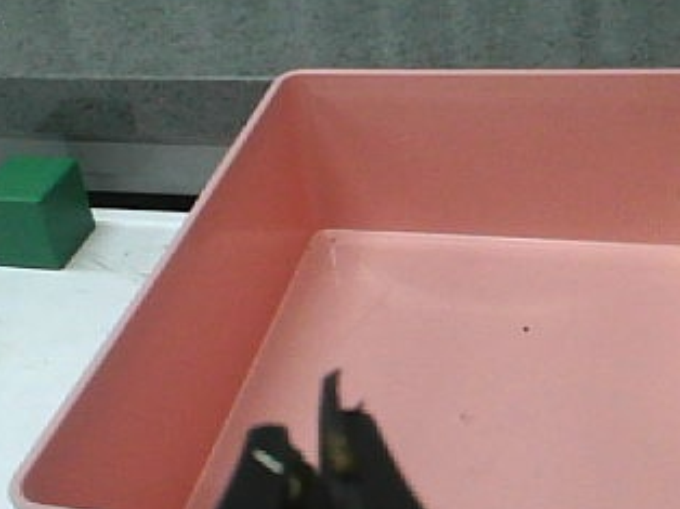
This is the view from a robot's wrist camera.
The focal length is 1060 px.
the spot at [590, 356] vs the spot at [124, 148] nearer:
The spot at [590, 356].
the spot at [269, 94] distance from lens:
55.3 cm.
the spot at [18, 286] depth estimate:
61.6 cm.
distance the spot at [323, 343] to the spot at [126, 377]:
15.0 cm.
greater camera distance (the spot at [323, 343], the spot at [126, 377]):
The spot at [323, 343].
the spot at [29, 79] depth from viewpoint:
62.9 cm.
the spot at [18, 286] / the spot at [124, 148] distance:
10.5 cm.
